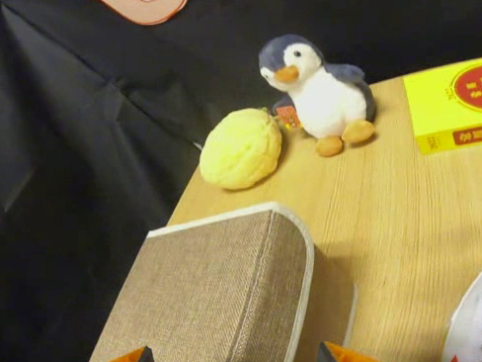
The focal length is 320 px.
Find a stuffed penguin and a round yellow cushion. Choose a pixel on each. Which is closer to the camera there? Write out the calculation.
Stuffed penguin: pixel (324, 93), depth ≈ 45.1 cm
Round yellow cushion: pixel (240, 147), depth ≈ 54.3 cm
Comparison: 45.1 < 54.3
Answer: stuffed penguin
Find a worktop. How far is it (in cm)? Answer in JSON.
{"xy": [428, 207], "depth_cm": 33.5}
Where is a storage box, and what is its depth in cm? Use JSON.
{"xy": [210, 335], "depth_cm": 21.4}
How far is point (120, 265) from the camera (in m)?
1.13
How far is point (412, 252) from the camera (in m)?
0.32
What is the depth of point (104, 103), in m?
0.98
